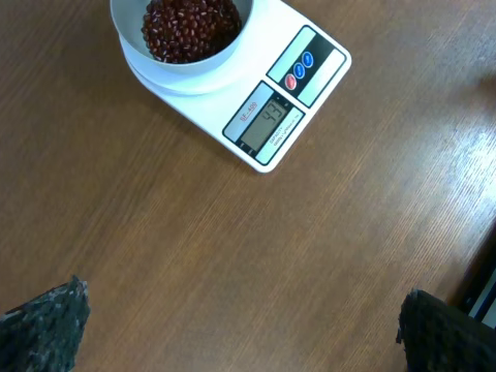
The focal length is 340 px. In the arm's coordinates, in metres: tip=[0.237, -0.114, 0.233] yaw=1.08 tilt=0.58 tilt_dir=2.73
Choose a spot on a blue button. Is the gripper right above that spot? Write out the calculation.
Blue button: at (307, 58)
Spot straight below the gripper: (260, 249)
Gap right in the image ~ 0.046 m
Gap up in the image ~ 0.191 m
Image right, in the arm's axes = (cos(yaw), sin(yaw)) = (cos(1.08), sin(1.08)) = (0.471, 0.882)
Image up, in the arm's axes = (-sin(yaw), cos(yaw)) = (-0.882, 0.471)
Move = gap right * image right + gap up * image up = 0.046 * (0.471, 0.882) + 0.191 * (-0.882, 0.471) = (-0.147, 0.131) m
Goal = tip + move = (0.237, -0.114) + (-0.147, 0.131) = (0.090, 0.017) m
Distance to move = sqrt((-0.147)**2 + 0.131**2) = 0.197 m
Lined up (within 0.02 m)? 0.197 >= 0.02, so no
